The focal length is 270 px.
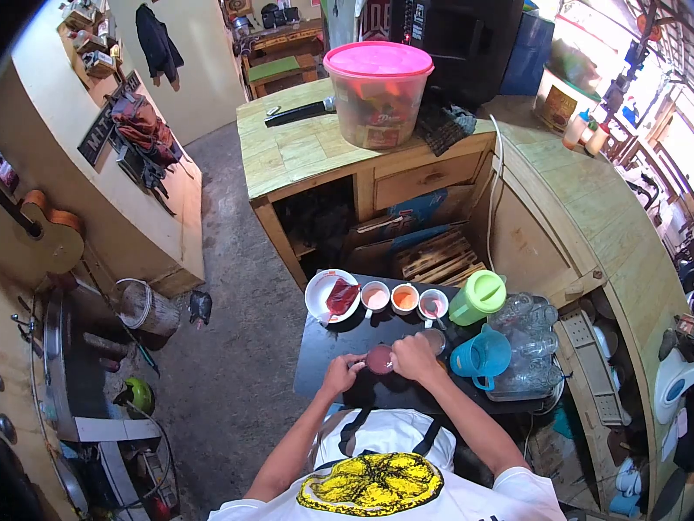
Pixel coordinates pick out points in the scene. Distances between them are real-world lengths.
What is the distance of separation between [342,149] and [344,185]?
121mm

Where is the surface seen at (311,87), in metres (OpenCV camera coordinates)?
(-0.142, -0.639, 0.836)

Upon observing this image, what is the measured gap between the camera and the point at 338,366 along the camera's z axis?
0.590 m

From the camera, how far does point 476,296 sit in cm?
57.3

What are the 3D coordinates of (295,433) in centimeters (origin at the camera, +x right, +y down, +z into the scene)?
(-10.6, 33.4, 43.3)

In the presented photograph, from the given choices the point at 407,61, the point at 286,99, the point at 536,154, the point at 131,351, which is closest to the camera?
the point at 407,61

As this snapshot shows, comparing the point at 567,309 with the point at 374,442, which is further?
the point at 567,309

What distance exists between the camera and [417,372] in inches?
18.91

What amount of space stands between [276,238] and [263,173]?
0.679ft

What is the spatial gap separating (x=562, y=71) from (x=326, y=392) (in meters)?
1.180

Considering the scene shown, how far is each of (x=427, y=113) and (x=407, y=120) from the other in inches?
7.80

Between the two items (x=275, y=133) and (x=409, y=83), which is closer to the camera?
(x=409, y=83)

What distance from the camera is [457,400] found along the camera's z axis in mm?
414

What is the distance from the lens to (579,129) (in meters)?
0.583

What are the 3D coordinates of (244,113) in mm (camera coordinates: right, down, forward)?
(-378, -524, 806)

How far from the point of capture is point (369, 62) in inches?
19.31

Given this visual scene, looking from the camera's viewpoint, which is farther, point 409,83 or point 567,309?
point 567,309

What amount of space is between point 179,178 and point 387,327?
5.635 feet

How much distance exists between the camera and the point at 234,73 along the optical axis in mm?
2023

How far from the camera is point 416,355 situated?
1.645 ft

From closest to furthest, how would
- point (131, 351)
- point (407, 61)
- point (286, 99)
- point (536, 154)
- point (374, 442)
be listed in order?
point (374, 442) < point (407, 61) < point (536, 154) < point (286, 99) < point (131, 351)

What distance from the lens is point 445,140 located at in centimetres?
67.3

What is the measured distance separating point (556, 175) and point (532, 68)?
0.510 meters
